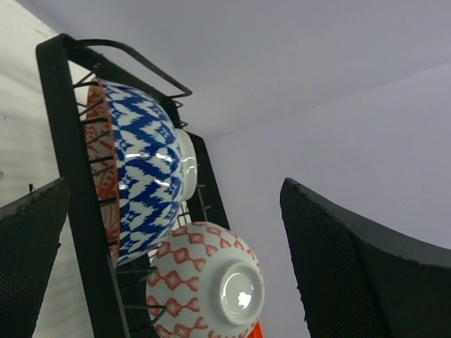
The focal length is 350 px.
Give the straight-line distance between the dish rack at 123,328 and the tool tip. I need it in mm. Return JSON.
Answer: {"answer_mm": 73}
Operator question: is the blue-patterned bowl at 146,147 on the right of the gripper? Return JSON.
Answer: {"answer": false}
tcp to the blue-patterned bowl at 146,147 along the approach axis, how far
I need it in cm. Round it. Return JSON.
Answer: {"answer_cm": 4}
